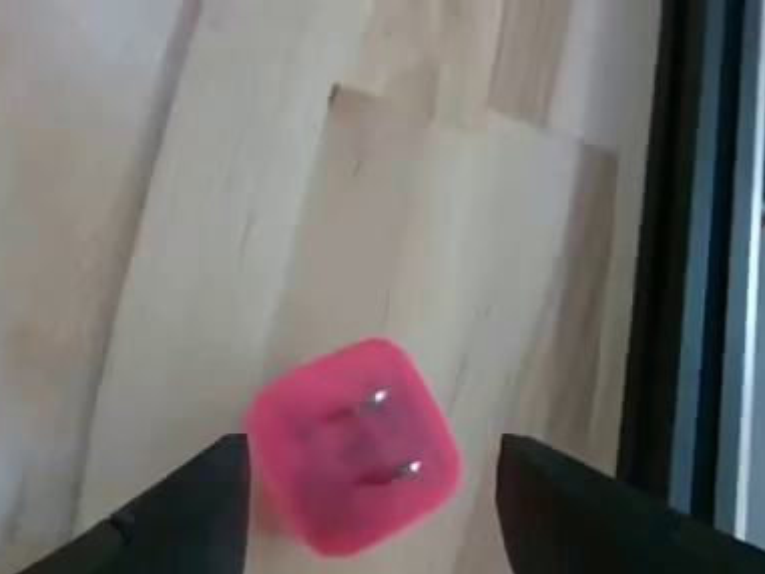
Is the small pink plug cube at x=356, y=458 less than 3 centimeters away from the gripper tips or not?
Yes
